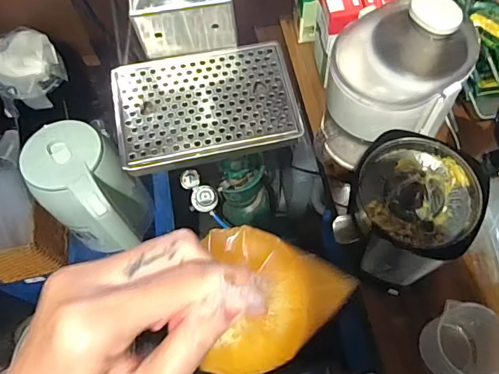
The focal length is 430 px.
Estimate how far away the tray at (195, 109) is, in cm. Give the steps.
Endpoints: (115, 123), (295, 92)
Real span ≈ 24.9 cm
Span in pixels = √((295 - 115)² + (123 - 92)²) = 183 px
Depth = focal length × real span / span in pixels = 430 × 24.9 / 183 = 58.5 cm
